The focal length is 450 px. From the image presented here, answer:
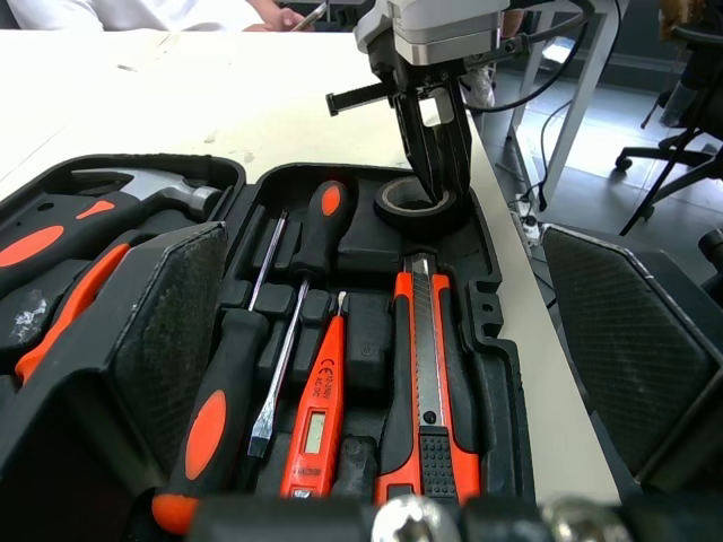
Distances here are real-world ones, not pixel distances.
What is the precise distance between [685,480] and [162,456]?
7.6 cm

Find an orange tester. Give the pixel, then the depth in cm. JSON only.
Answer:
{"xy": [320, 395], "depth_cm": 17.9}

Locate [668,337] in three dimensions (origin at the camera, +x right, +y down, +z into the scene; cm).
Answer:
(4.3, 0.9, 6.1)

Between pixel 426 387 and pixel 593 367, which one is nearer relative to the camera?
pixel 593 367

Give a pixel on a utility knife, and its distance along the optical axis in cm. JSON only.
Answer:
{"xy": [428, 372], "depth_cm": 19.0}

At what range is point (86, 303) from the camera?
21.3 centimetres

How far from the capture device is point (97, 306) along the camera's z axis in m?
0.06

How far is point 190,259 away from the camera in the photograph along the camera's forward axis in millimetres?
76

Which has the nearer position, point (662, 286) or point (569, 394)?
point (662, 286)

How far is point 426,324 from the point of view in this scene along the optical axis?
21.0 cm

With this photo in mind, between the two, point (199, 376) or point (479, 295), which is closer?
point (199, 376)

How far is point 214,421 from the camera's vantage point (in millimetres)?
164

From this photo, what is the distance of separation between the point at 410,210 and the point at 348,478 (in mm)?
156

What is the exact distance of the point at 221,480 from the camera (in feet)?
0.51

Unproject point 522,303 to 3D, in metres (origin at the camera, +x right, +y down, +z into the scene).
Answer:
(0.089, 0.019, 0.245)

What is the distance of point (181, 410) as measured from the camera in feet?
0.24

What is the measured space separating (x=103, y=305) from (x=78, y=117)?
498 millimetres

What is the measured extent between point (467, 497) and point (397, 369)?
60 mm

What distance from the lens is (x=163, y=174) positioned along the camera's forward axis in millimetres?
306
